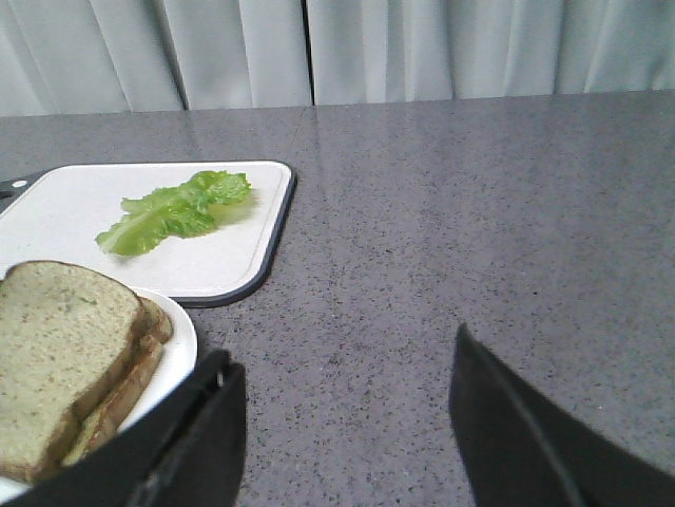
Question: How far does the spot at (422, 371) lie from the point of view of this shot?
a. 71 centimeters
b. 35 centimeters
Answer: b.

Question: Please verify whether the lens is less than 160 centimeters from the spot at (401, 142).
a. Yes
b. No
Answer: a.

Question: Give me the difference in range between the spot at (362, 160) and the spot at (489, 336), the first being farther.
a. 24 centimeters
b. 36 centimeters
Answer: a.

